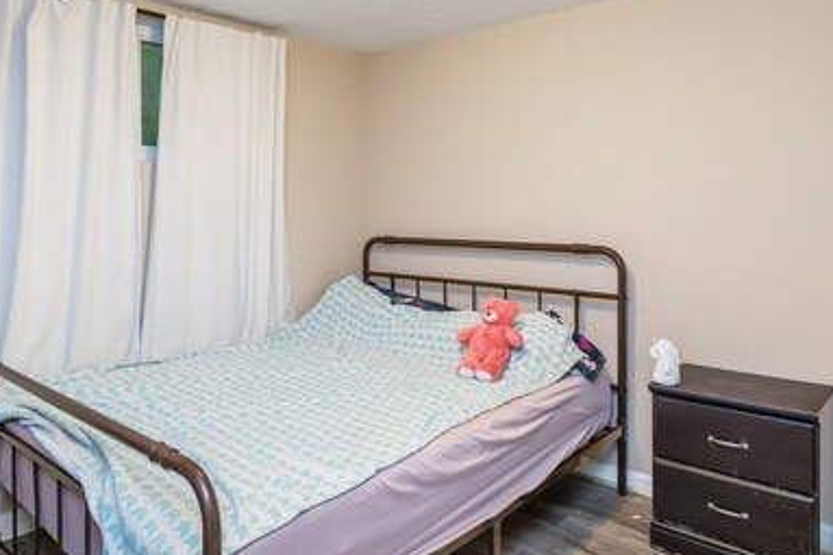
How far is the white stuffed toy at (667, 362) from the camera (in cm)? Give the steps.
Opposite edges: (665, 338), (665, 386)
True size ≈ 19.1 cm
Apparent size = 386 - 338 = 48 px
Focal length ≈ 640 px
Distance from the camera = focal length · true size / apparent size = 640 · 19.1 / 48 = 254.7 cm
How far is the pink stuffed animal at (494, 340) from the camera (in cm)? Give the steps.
Opposite edges: (491, 298), (491, 382)
True size ≈ 36.3 cm
Apparent size = 382 - 298 = 84 px
Distance from the camera = focal length · true size / apparent size = 640 · 36.3 / 84 = 276.6 cm
